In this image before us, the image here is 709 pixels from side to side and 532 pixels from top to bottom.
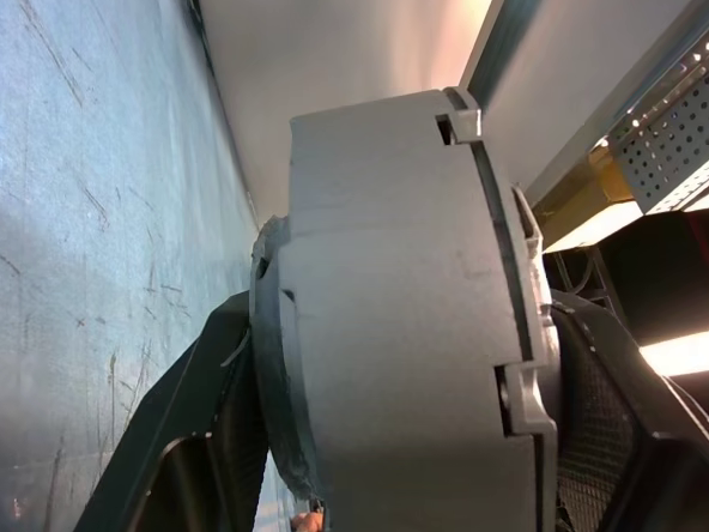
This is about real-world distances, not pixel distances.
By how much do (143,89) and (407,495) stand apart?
0.890 ft

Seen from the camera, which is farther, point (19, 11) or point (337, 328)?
point (19, 11)

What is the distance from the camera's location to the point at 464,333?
0.066m

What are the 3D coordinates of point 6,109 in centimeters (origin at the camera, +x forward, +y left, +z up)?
(11.7, 8.9, 4.0)

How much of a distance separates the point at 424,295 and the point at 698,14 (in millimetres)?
518

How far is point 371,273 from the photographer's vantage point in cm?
7.0

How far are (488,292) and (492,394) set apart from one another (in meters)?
0.014

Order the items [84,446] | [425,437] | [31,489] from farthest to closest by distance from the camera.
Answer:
[84,446] > [31,489] > [425,437]

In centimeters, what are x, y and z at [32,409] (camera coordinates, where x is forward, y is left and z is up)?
(10.4, 7.3, -3.3)

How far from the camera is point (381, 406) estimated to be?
0.065 m

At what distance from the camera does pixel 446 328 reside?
2.59 inches

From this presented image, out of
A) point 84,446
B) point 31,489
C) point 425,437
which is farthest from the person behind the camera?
point 84,446

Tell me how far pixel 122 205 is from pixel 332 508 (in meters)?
0.173

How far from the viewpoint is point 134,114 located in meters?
0.240

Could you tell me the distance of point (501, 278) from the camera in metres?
0.069

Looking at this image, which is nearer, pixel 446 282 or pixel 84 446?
pixel 446 282

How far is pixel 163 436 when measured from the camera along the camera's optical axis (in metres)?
0.063

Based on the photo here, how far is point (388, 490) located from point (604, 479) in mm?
31

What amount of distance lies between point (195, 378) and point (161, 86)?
297mm

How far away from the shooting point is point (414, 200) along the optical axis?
7.7cm

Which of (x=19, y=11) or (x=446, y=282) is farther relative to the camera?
(x=19, y=11)

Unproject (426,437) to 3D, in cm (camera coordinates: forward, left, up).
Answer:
(6.5, -1.0, -2.4)

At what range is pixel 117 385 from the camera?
0.157 meters
